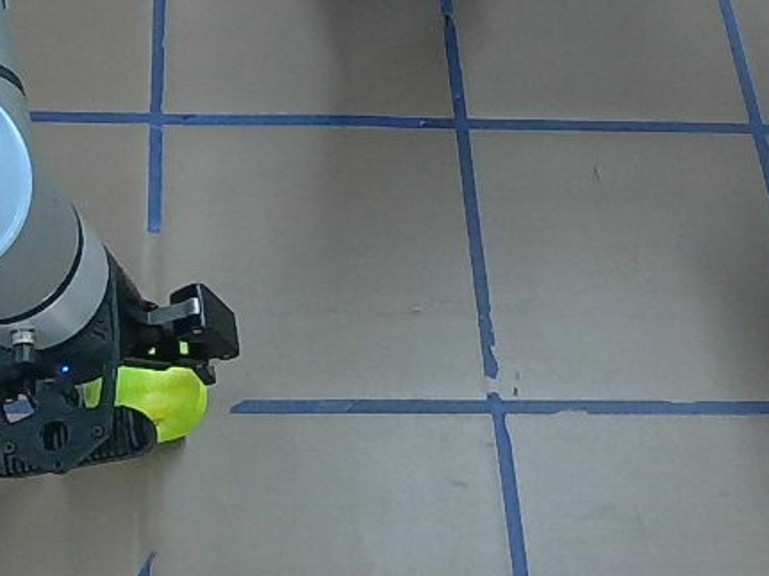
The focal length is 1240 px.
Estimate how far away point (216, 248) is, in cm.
91.6
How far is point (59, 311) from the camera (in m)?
0.593
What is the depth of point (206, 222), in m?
0.932
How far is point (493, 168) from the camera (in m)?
0.960
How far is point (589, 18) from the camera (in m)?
1.042
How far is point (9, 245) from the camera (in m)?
0.530
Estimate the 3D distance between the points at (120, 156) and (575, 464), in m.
0.399
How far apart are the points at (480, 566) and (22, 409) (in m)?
0.322
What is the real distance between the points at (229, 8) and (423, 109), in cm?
18.4
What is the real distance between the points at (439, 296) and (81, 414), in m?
0.371
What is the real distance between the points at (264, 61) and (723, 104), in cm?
37.1
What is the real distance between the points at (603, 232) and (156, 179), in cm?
34.1
